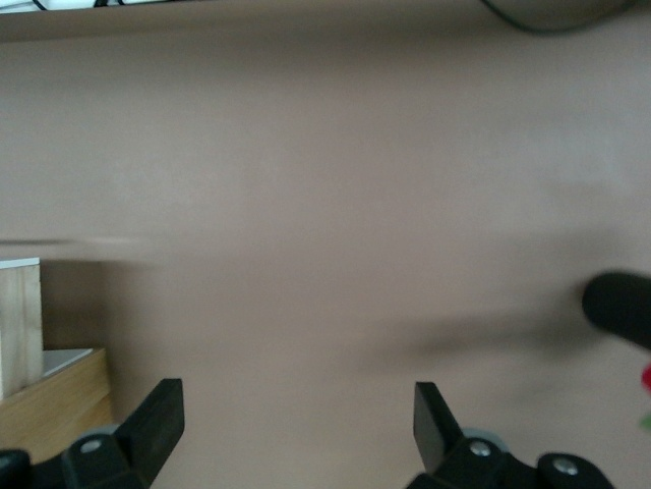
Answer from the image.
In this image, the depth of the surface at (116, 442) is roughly 11.7 cm.
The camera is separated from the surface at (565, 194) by 57.8 cm.
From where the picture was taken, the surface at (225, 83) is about 59.0 cm away.
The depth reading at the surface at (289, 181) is 59.8 cm.
